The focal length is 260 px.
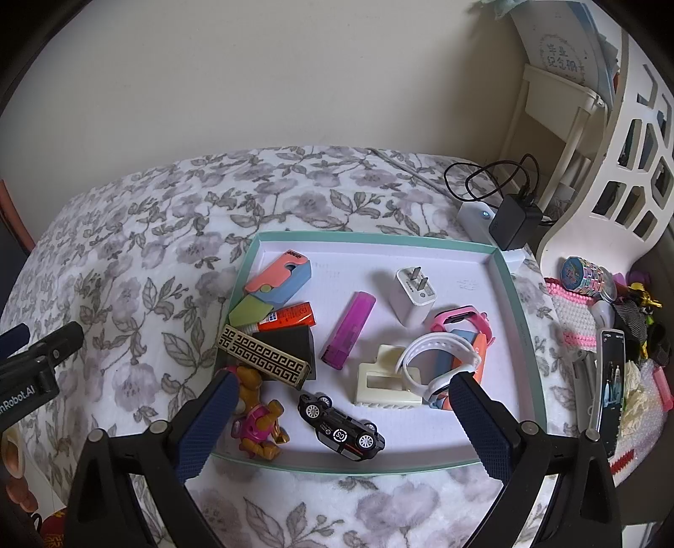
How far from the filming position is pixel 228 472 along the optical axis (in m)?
0.17

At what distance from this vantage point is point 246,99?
1.298ft

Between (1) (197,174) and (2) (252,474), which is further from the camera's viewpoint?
(1) (197,174)

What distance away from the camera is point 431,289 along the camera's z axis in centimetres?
22.4

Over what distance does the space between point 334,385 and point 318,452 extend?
0.199 feet

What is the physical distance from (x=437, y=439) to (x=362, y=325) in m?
0.13

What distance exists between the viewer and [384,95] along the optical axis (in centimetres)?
40.1

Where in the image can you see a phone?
(610, 379)

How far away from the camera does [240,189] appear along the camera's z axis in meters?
0.38

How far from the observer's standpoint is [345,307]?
261 mm

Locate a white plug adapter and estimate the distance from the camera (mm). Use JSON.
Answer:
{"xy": [413, 295], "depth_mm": 220}

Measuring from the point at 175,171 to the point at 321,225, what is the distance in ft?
1.35

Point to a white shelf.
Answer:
(610, 168)

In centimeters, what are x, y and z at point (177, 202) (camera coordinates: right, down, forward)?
(-29.1, -16.7, 37.1)

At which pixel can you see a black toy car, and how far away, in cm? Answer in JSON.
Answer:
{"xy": [341, 432], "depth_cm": 16.8}

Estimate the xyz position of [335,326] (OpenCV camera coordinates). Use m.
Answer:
(-0.006, 0.028, 0.249)

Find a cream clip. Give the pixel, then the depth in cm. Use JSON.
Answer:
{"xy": [386, 386], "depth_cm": 19.4}

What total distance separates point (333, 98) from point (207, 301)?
44.9cm

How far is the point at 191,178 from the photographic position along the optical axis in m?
0.42

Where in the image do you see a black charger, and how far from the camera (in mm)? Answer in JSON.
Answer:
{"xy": [512, 225], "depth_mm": 248}

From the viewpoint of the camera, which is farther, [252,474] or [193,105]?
[193,105]

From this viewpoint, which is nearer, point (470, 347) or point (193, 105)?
point (470, 347)

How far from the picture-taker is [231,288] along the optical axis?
275 millimetres
